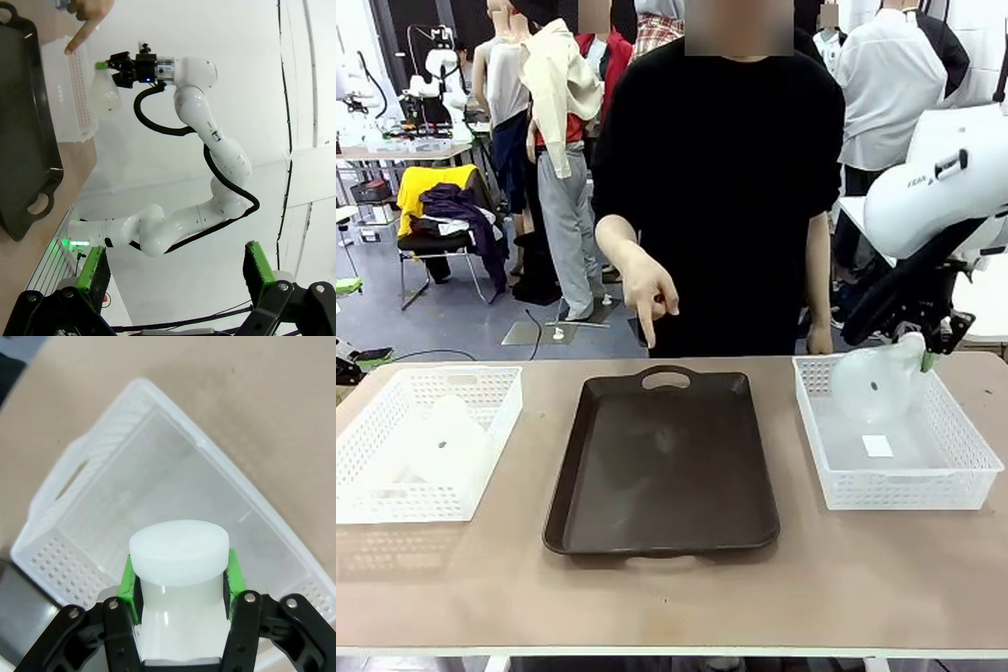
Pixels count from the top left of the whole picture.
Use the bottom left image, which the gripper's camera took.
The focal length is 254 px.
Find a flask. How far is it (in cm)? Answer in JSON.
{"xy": [178, 550], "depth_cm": 12.2}
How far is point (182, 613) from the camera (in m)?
0.12
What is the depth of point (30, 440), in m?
0.25
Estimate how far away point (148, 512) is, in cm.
27.1
